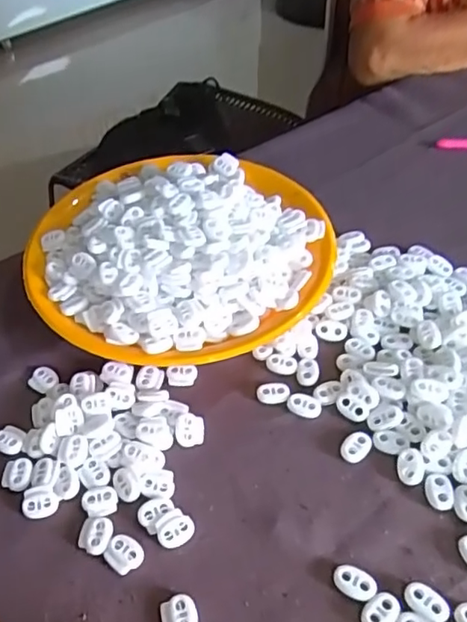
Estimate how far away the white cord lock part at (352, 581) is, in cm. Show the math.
Opposite edges: (333, 571), (376, 594)
Actual size ≈ 2.7 cm
Size in the image = sqrt((376 - 333)^2 + (594 - 571)^2) = 49 px
Focal length ≈ 580 px
Distance = focal length * actual size / size in the image = 580 * 2.7 / 49 = 32.0 cm
